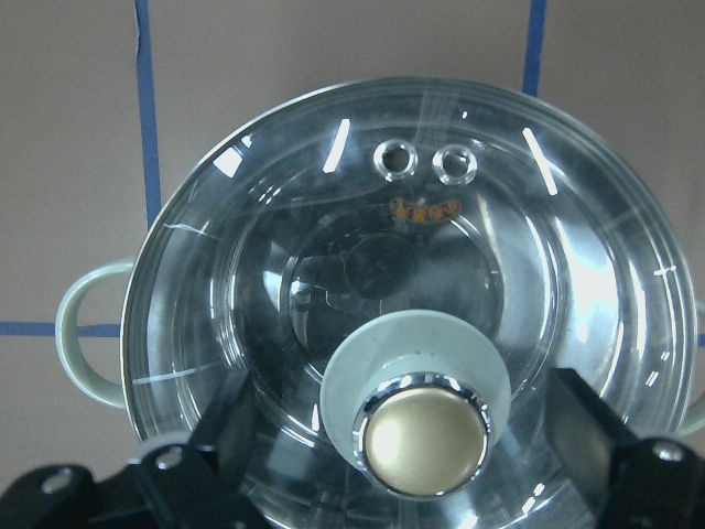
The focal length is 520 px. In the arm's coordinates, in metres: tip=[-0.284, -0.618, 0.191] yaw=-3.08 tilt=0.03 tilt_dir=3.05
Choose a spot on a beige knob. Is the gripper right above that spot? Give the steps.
Beige knob: pixel (426, 440)
Going straight down, the gripper lands at: (398, 387)
Gap right in the picture ≈ 0.008 m
Gap up in the picture ≈ -0.014 m
Picture right, in the arm's axes = (cos(yaw), sin(yaw)) = (cos(-3.08), sin(-3.08)) = (-0.998, -0.062)
Picture up, in the arm's axes = (-sin(yaw), cos(yaw)) = (0.062, -0.998)
Move = gap right × picture right + gap up × picture up = 0.008 × (-0.998, -0.062) + (-0.014) × (0.062, -0.998) = (-0.009, 0.013) m
New position = tip + move = (-0.284, -0.618) + (-0.009, 0.013) = (-0.293, -0.605) m
Length of the move = √((-0.009)² + 0.013²) = 0.016 m
Lined up (within 0.02 m)? 0.016 < 0.02, so yes
